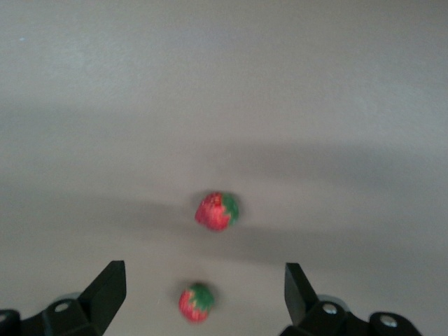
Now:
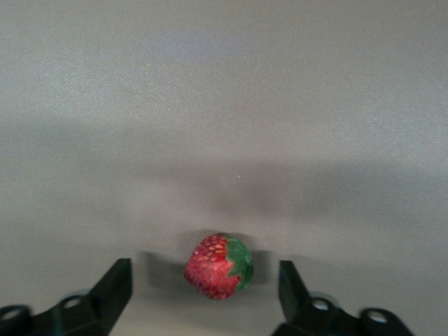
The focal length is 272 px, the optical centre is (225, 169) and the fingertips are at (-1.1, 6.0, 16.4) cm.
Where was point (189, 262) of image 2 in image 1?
[197, 210]
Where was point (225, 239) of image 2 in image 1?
[220, 195]
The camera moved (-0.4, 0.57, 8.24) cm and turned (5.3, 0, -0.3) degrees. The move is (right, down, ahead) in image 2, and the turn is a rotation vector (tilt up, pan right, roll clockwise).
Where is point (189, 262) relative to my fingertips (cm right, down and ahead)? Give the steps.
In image 1: (197, 210)
Lens distortion: small
With the camera's turn undone = (197, 210) rotated by (-5.3, 0, 0.3) degrees = (196, 236)
Parallax in y = 236 - 262 = -26 px
Pixels from centre = 236 - 169 = 67 px
Depth = (focal length * move down - pixels from centre * move ahead) / parallax = (272 * 0.57 - 67 * 8.24) / (-26) = (155.04 - 552.08) / (-26) = -397.04 / (-26) = 15.3 cm
Right of the camera = (x - centre x) * depth / focal length = (189 - 225) * 15.3 / 272 = -2.0 cm
Down from the camera = (y - centre y) * depth / focal length = (262 - 169) * 15.3 / 272 = 5.2 cm
From the fingertips = (right, down, depth) - fingertips = (-2.0, 5.2, 15.3) - (-1.1, 6.0, 16.4) = (-0.9, -0.8, -1.1) cm
Between the fingers? yes
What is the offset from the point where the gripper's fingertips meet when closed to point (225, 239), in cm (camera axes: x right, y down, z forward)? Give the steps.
In image 1: (220, 195)
Lens distortion: small
With the camera's turn undone = (220, 195) rotated by (-5.3, 0, 0.3) degrees = (220, 221)
Parallax in y = 221 - 239 = -18 px
Pixels from centre = 221 - 169 = 52 px
Depth = (focal length * move down - pixels from centre * move ahead) / parallax = (272 * 0.57 - 52 * 8.24) / (-18) = (155.04 - 428.48) / (-18) = -273.44 / (-18) = 15.2 cm
Right of the camera = (x - centre x) * depth / focal length = (225 - 225) * 15.2 / 272 = 0.0 cm
Down from the camera = (y - centre y) * depth / focal length = (239 - 169) * 15.2 / 272 = 3.9 cm
From the fingertips = (right, down, depth) - fingertips = (0.0, 3.9, 15.2) - (-1.1, 6.0, 16.4) = (1.1, -2.1, -1.2) cm
Between the fingers? no
